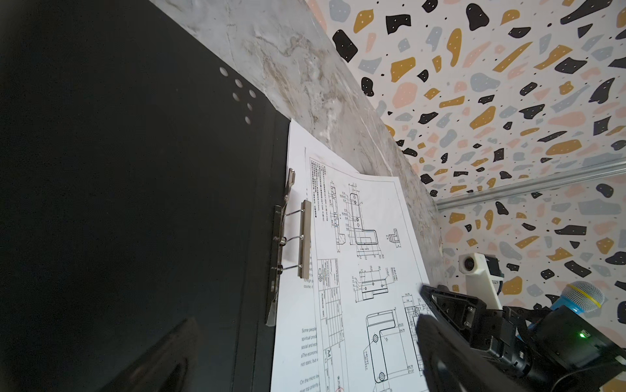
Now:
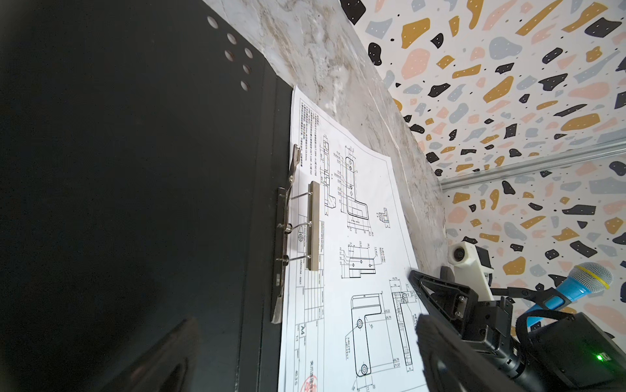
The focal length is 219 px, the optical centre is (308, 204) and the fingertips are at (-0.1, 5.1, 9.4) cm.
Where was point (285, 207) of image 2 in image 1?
[281, 222]
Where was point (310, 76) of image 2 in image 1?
[306, 109]
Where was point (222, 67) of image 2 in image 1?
[229, 107]
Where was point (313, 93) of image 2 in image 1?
[308, 123]
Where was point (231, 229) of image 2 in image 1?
[232, 240]
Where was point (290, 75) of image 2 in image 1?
[287, 109]
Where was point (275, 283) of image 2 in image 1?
[270, 289]
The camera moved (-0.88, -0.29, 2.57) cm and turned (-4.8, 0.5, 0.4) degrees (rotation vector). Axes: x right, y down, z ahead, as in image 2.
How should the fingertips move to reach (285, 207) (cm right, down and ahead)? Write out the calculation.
Same point in image 1: (281, 222)
Lens distortion: small
Corrected for the turn = (281, 222) rotated by (4.8, -0.5, -0.4) degrees = (279, 204)
Parallax in x = 279 - 285 = -6 px, too small to triangulate
Depth by eye ≈ 17.9 cm
Right of the camera = (x - centre x) × depth / focal length = (285 - 308) × 17.9 / 219 = -1.9 cm
Down from the camera = (y - centre y) × depth / focal length = (207 - 204) × 17.9 / 219 = 0.2 cm
Offset = (right, down, depth) - fingertips = (-1.9, 0.2, 17.9) - (-0.1, 5.1, 9.4) = (-1.8, -4.9, 8.5) cm
Between the fingers? no
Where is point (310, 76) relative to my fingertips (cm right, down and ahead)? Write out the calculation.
Same point in image 1: (306, 109)
Lens distortion: small
Corrected for the turn = (306, 109) rotated by (4.8, -0.5, -0.4) degrees = (303, 86)
Parallax in y = 86 - 76 = 10 px
Pixels from centre = 86 - 204 = -118 px
Depth = (focal length × move down - pixels from centre × move ahead) / parallax = (219 × (-0.29) - (-118) × 2.57) / 10 = (-63.51 - (-303.26)) / 10 = 239.75 / 10 = 24.0 cm
Right of the camera ≈ 0.2 cm
Down from the camera ≈ -13.2 cm
Offset = (right, down, depth) - fingertips = (0.2, -13.2, 24.0) - (-0.1, 5.1, 9.4) = (0.3, -18.3, 14.6) cm
Between the fingers? no
